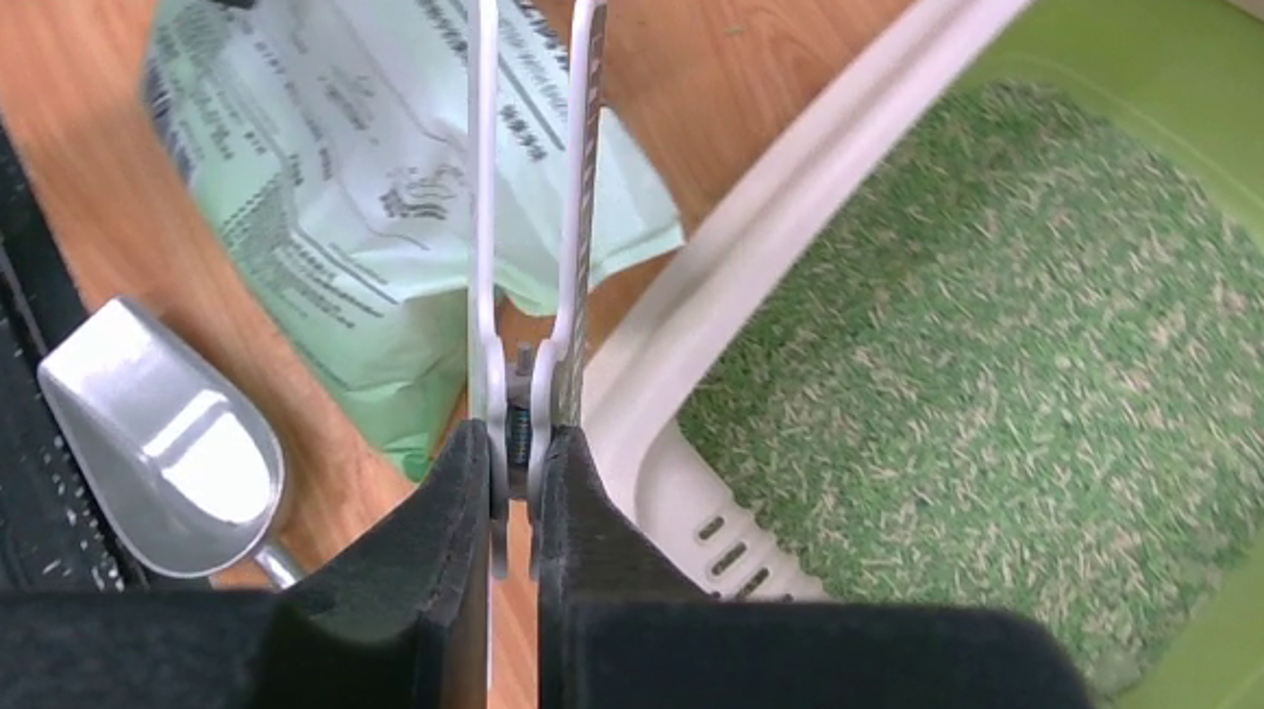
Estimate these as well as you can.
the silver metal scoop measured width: 7.8 centimeters
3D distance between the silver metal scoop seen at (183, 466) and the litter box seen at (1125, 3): 46.8 centimeters
